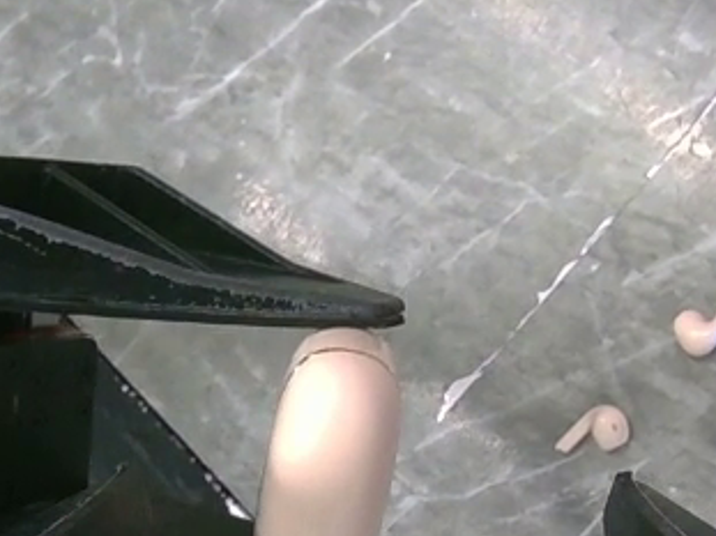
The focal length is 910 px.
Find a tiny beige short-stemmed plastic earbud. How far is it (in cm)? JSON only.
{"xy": [604, 424], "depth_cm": 36.4}
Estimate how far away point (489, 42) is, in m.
0.386
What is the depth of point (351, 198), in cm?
41.2
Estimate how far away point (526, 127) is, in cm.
38.2
